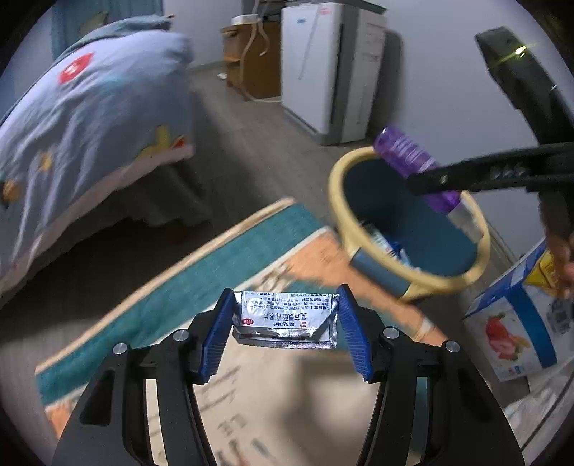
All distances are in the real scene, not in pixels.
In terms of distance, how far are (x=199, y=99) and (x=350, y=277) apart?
60.99 inches

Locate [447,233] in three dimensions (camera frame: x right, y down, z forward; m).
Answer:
(0.291, -0.007, 0.326)

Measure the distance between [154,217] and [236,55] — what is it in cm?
115.3

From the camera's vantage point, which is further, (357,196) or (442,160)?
(442,160)

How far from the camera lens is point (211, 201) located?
0.617 metres

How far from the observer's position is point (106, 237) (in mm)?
527

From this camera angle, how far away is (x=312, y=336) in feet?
0.344

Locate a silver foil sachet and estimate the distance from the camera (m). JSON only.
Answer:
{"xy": [287, 317], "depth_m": 0.106}

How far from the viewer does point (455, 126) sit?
493 mm

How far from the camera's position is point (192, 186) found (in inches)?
17.73

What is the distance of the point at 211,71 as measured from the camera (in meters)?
1.858

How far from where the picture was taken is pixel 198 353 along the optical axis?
6.4cm

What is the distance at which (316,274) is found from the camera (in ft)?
0.752

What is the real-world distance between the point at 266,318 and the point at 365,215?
0.380 m

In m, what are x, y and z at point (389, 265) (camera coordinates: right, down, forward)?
(0.101, 0.028, 0.201)

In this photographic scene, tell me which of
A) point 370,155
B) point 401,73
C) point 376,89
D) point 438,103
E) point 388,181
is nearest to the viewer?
point 370,155

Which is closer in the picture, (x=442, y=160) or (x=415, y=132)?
(x=442, y=160)

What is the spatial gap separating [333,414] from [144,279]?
0.510 metres
